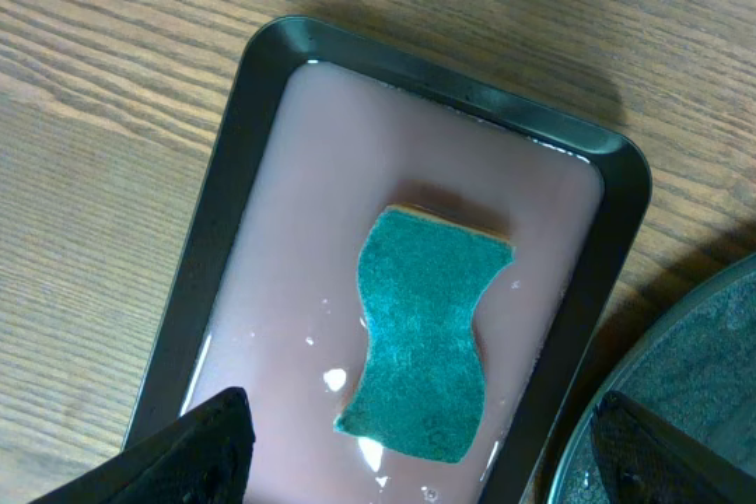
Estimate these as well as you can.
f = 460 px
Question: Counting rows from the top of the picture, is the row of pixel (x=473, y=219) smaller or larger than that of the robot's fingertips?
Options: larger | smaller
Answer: smaller

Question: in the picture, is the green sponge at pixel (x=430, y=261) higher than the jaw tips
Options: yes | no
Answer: yes

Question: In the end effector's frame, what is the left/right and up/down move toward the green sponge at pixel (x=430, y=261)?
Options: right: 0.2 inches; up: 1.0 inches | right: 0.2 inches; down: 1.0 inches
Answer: right: 0.2 inches; down: 1.0 inches

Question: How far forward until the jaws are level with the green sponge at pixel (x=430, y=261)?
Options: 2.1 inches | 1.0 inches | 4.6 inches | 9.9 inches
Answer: 4.6 inches

